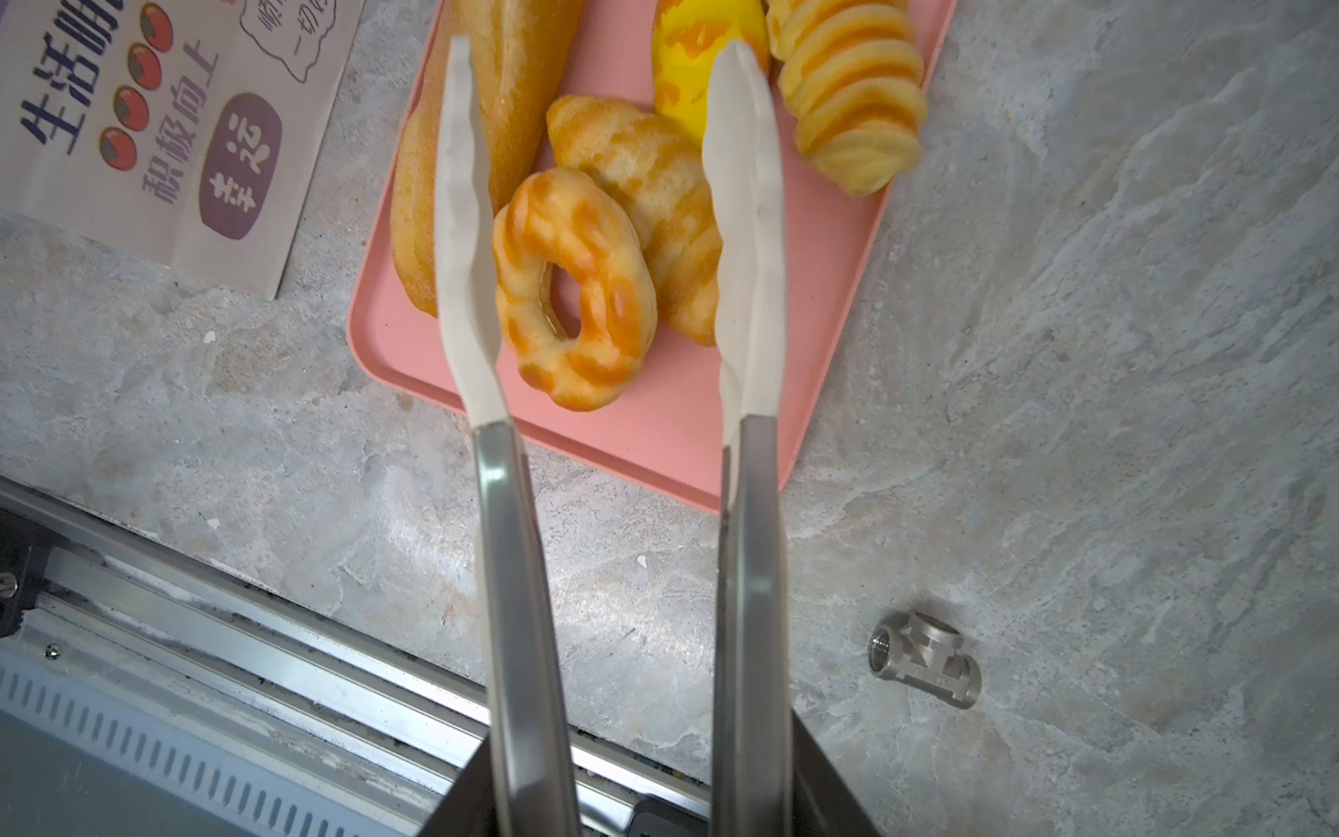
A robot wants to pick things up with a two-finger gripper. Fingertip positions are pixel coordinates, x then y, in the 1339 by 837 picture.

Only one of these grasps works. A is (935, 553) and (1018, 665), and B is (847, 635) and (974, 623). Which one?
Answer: B

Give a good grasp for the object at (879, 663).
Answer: [[902, 700], [935, 595]]

